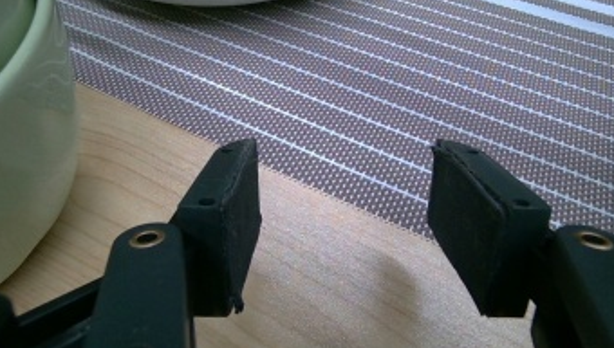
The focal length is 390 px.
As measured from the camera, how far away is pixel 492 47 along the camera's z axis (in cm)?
18.2

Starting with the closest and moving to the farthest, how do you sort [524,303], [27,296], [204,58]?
[524,303]
[27,296]
[204,58]

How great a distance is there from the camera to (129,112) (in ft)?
0.492

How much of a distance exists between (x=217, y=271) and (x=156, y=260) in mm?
14

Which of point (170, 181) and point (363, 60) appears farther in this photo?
point (363, 60)

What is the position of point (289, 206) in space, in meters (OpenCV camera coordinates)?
(-0.006, 0.011, 0.130)

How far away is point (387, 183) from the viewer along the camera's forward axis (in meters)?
0.136

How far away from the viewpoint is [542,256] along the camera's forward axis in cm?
7.0

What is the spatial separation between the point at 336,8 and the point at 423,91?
6.8 cm

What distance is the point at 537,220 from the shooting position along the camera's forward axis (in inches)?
2.77

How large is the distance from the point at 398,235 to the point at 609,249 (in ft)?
0.213

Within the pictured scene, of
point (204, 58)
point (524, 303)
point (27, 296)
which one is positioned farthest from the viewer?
point (204, 58)

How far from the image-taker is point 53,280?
11.3 centimetres

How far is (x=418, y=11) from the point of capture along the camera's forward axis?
0.197 meters

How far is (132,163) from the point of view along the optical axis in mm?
137

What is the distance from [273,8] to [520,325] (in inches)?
6.66

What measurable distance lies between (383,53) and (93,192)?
5.15 inches

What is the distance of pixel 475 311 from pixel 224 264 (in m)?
0.078

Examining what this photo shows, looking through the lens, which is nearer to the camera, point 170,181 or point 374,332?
point 374,332

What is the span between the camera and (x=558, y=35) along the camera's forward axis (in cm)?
19.1

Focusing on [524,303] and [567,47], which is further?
[567,47]

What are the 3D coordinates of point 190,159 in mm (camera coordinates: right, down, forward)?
(-41, -5, 139)

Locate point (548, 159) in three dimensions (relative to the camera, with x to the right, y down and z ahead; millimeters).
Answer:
(90, -5, 145)
